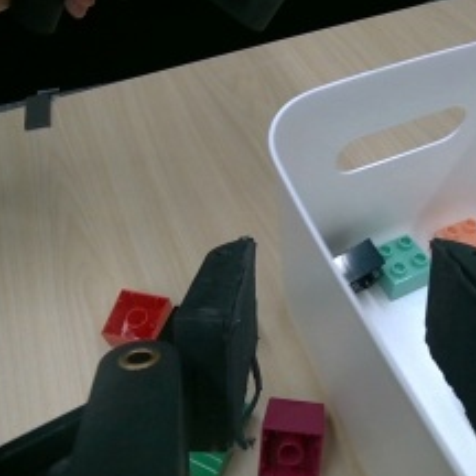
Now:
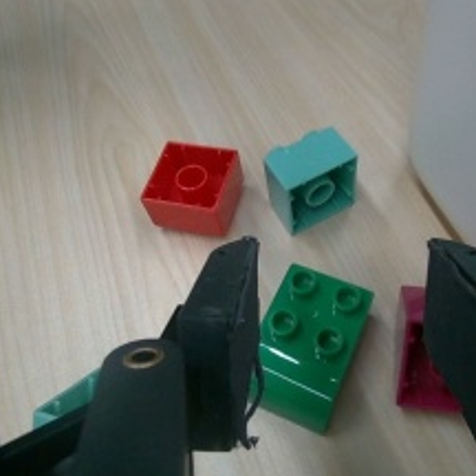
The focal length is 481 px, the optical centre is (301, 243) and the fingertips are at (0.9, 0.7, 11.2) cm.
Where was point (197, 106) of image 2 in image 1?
[146, 250]
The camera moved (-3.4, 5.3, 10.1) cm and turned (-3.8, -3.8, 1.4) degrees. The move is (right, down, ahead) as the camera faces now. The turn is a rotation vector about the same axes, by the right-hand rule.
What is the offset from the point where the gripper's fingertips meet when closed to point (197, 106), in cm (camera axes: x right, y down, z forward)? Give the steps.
In image 1: (146, 250)
Lens distortion: small
Without the rotation = (146, 250) rotated by (3.8, 3.8, -1.4) degrees = (180, 222)
Shift in y = 222 - 106 = 116 px
Pixels from centre = 222 - 243 = -21 px
Depth = (focal length * move down - pixels from centre * move ahead) / shift = (481 * 5.3 - (-21) * 10.1) / 116 = (2549.3 - (-212.1)) / 116 = 2761.4 / 116 = 23.8 cm
Right of the camera = (x - centre x) * depth / focal length = (197 - 301) * 23.8 / 481 = -5.1 cm
Down from the camera = (y - centre y) * depth / focal length = (106 - 243) * 23.8 / 481 = -6.8 cm
From the fingertips = (right, down, depth) - fingertips = (-5.1, -6.8, 23.8) - (0.9, 0.7, 11.2) = (-6.0, -7.5, 12.6) cm
Between the fingers? no
